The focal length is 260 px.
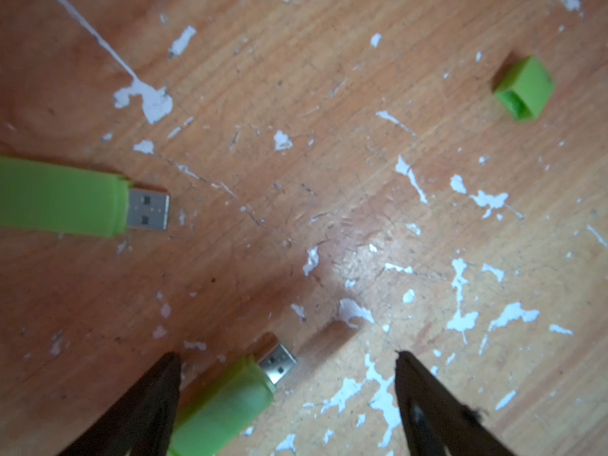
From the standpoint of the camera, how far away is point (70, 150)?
0.072 m

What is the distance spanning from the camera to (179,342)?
0.092m

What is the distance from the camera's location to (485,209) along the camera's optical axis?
4.72 inches

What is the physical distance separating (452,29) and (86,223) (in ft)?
0.469

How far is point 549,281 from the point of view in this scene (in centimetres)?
14.0

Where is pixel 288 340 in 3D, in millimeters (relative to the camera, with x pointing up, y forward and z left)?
(-42, 104, 7)

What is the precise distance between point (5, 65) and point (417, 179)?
0.138m

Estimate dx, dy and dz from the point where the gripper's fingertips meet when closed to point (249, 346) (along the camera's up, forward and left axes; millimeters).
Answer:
(4, 4, 15)

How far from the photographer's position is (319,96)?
90 mm

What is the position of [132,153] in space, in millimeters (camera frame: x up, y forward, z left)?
(22, 77, 55)

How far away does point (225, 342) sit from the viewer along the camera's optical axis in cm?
9.7

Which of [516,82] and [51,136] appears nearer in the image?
[51,136]

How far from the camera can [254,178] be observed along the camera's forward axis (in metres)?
0.089

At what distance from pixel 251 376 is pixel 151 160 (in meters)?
0.079

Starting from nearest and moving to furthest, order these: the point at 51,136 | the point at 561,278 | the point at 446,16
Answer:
1. the point at 51,136
2. the point at 446,16
3. the point at 561,278

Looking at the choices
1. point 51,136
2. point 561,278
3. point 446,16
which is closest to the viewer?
point 51,136

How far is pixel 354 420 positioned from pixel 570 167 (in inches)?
5.97

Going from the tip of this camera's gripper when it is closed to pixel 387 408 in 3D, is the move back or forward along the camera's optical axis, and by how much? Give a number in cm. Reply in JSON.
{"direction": "forward", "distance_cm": 2.8}

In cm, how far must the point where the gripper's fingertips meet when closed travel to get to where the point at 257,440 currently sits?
4.0

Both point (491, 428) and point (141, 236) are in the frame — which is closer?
point (141, 236)

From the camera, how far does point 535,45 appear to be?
11.2 centimetres

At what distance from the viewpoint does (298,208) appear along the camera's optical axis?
9.5 cm

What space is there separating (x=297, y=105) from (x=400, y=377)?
96mm

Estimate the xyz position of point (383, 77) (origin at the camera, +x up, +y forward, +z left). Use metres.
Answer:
(0.052, 0.096, -0.029)

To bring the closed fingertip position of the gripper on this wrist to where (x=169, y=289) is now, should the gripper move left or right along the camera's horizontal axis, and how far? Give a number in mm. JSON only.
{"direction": "left", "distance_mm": 41}

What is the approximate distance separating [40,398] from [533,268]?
0.213m

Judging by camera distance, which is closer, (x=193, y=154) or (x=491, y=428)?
(x=193, y=154)
